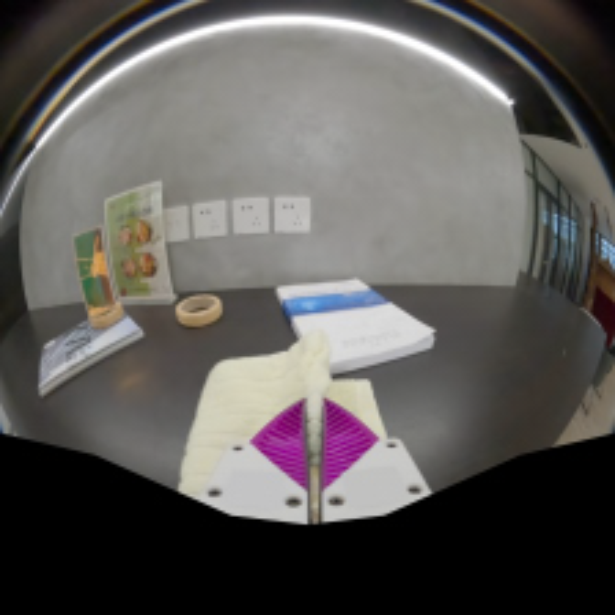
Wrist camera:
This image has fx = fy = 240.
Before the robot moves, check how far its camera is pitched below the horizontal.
approx. 25°

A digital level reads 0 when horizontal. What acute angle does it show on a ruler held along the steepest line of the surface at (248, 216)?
approx. 89°

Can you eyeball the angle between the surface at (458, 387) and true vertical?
approx. 90°

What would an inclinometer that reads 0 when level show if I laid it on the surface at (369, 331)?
approx. 0°

